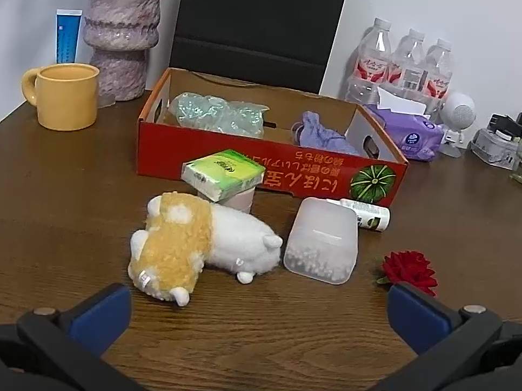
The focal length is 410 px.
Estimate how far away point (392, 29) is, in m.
0.736
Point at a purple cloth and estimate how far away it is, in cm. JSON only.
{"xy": [321, 135], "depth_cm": 63.0}
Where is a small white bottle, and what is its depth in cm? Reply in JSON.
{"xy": [367, 214], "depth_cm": 45.6}
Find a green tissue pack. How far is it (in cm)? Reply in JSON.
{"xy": [223, 173], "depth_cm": 36.9}
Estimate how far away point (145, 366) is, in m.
0.254
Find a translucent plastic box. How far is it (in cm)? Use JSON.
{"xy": [323, 241], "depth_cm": 36.1}
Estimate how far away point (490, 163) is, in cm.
81.6
